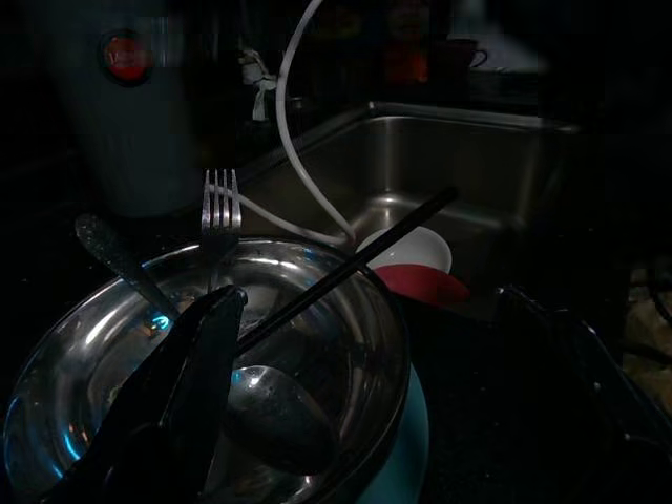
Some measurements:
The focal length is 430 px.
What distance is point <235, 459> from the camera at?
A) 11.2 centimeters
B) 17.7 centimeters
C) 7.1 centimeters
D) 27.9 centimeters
B
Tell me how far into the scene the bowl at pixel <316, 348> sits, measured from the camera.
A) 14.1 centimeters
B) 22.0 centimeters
B
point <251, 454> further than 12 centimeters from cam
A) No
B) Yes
B
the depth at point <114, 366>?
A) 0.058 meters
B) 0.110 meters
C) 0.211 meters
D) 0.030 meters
C
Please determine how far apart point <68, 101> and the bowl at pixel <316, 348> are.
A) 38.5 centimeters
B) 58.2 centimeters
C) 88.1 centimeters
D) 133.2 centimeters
A
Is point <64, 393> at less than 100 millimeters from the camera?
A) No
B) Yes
A
